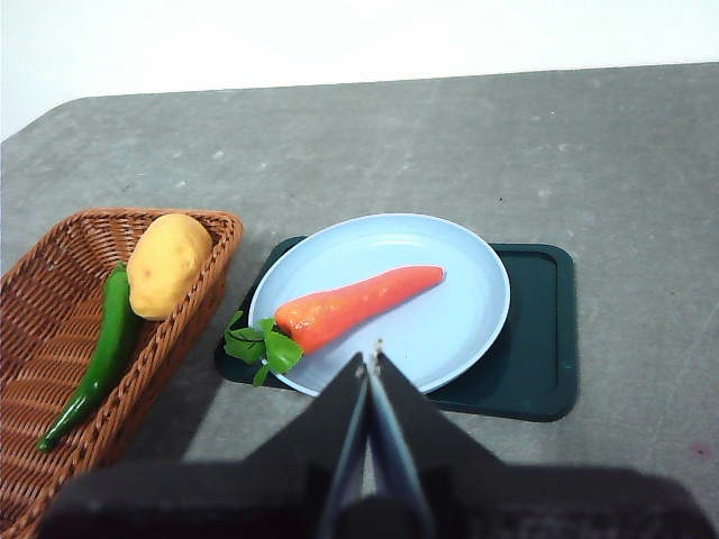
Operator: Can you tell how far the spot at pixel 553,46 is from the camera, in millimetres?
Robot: 648 mm
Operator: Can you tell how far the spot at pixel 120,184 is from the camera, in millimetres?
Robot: 642 mm
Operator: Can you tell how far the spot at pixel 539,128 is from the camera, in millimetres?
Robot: 571 mm
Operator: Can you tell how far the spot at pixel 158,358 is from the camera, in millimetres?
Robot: 332 mm
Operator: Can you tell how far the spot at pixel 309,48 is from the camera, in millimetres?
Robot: 737 mm
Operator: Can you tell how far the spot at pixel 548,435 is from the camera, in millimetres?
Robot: 311 mm
